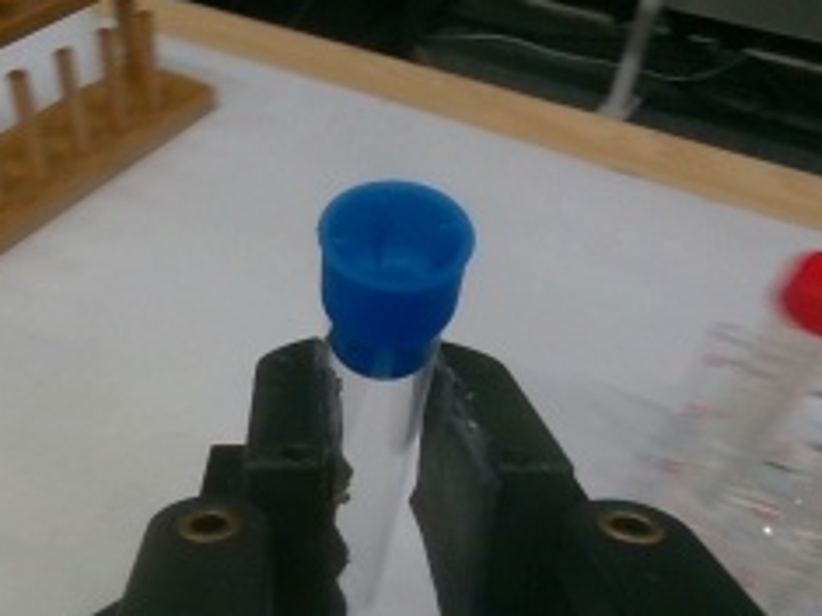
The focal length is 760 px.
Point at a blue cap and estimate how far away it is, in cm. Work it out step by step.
Pixel: (397, 232)
Edge pixels: (323, 280), (459, 280)
Apparent size = 459 − 323 = 136 px
Real size ≈ 1.2 cm
Depth = focal length × real size ÷ apparent size = 760 × 1.2 ÷ 136 = 6.7 cm
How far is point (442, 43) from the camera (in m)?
1.926
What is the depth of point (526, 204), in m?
0.411
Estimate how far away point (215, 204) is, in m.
0.408
